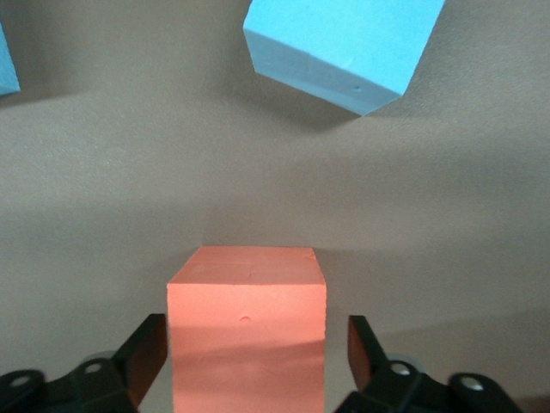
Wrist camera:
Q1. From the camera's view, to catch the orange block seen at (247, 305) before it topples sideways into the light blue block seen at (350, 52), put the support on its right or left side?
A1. right

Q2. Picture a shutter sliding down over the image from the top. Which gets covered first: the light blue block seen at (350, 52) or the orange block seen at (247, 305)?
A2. the light blue block

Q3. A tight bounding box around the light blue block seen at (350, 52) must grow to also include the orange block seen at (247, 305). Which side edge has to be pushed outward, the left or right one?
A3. left

